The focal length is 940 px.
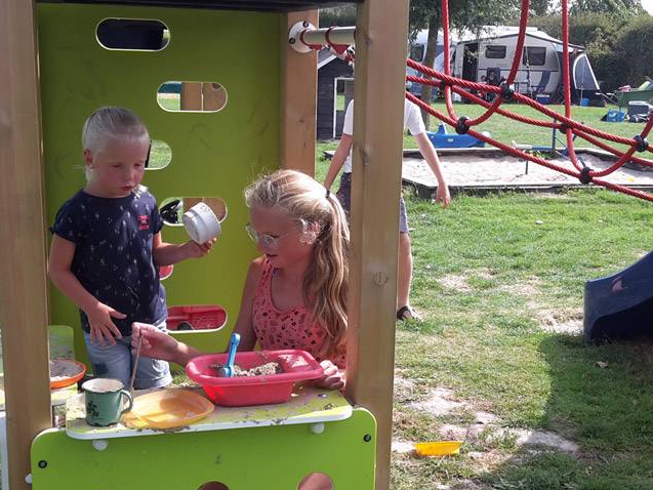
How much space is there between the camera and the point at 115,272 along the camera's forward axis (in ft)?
10.7

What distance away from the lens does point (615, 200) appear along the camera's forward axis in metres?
10.0

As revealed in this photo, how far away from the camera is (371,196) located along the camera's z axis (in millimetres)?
2627

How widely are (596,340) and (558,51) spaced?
30.8 m

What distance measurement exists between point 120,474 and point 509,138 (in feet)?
48.3

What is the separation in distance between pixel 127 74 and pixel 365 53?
1.63 meters

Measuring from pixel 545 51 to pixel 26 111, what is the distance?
3465 cm

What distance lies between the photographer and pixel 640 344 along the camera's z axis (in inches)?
201

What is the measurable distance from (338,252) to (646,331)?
278 centimetres

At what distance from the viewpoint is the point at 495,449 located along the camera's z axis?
382 centimetres

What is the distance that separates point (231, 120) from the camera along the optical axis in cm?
410

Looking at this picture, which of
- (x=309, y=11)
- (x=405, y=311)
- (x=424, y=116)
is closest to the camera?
(x=309, y=11)

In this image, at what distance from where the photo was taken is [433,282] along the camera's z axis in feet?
22.0

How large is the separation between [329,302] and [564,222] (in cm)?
615

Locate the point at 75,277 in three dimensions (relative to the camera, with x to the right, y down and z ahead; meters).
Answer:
(-0.86, 0.11, 3.22)

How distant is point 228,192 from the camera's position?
4.15 metres

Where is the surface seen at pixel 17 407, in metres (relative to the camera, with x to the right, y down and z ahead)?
(-0.82, 0.43, 2.46)

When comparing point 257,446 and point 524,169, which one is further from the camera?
point 524,169

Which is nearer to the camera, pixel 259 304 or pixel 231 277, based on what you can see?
pixel 259 304

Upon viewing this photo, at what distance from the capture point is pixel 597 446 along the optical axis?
3.88m

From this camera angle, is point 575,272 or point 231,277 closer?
point 231,277

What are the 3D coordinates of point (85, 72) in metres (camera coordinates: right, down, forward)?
(-0.99, -0.71, 3.88)

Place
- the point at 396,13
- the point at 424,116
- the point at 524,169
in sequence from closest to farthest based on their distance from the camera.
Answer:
the point at 396,13 < the point at 524,169 < the point at 424,116
